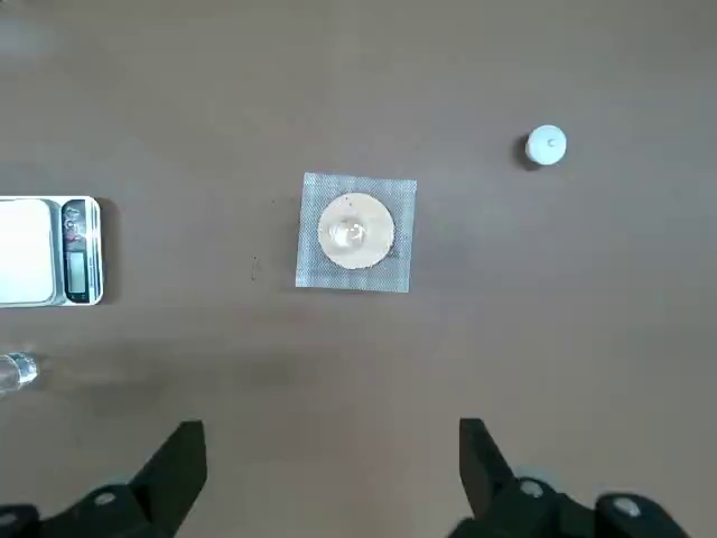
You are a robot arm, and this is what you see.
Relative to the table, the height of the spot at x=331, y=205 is 0.126 m.
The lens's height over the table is 0.606 m.
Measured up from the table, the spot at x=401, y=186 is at 0.124 m.
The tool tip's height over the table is 0.454 m.
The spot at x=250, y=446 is 0.000 m above the table.
